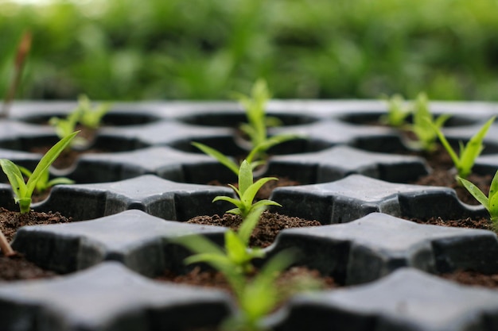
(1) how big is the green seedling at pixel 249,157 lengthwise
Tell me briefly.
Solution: 3.5 cm, roughly.
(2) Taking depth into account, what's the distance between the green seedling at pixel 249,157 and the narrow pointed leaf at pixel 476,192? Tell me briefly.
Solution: roughly 8.3 cm
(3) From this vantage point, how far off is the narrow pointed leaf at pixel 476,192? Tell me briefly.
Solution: Roughly 32.6 cm.
